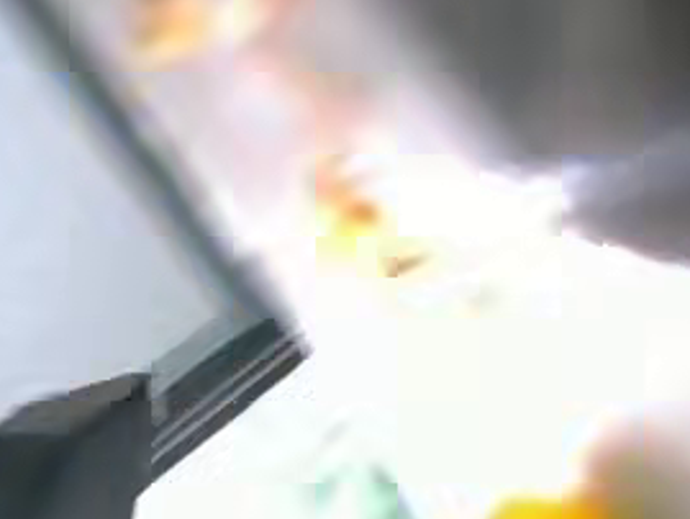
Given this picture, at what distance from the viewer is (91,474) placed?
86mm

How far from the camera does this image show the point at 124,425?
0.10m

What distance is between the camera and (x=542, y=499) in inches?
10.90

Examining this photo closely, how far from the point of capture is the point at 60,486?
7.8 centimetres
